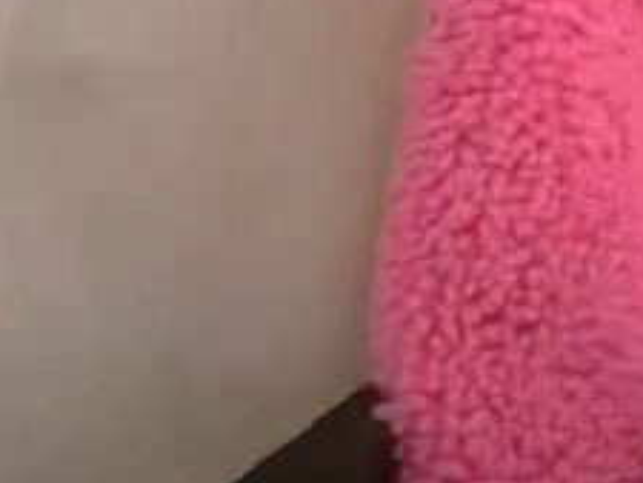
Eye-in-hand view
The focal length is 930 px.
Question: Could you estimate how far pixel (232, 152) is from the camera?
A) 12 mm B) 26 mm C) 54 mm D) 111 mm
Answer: D) 111 mm

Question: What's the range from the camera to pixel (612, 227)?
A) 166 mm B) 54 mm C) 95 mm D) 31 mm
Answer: C) 95 mm

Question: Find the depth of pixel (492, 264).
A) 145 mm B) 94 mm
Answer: B) 94 mm

